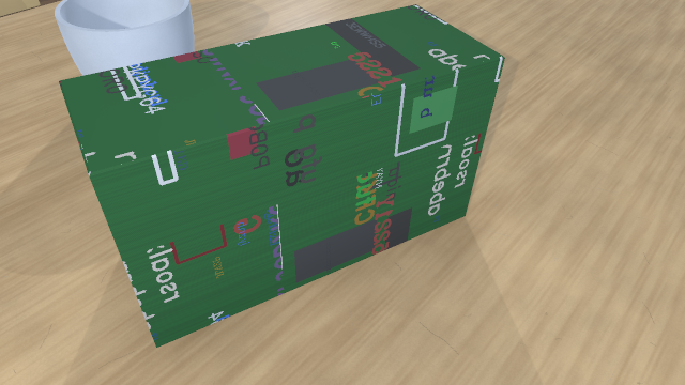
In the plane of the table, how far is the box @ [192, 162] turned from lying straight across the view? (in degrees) 30
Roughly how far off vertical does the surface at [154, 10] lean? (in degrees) 4
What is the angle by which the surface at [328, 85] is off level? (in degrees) 0
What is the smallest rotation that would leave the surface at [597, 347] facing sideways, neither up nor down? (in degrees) 90
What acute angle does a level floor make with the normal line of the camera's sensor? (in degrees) 41
